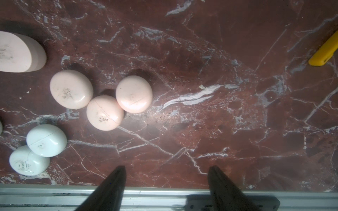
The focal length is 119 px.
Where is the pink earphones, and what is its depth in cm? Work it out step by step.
Pixel: (134, 93)
Edge pixels: (120, 105), (148, 83)
Apparent size = √((148 - 120)² + (105 - 83)²) = 36 px
Real size ≈ 4.8 cm
Distance from the camera = focal length × real size / apparent size = 119 × 4.8 / 36 = 15.9 cm
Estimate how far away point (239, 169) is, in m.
0.233
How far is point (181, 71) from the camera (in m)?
0.170
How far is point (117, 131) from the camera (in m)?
0.196
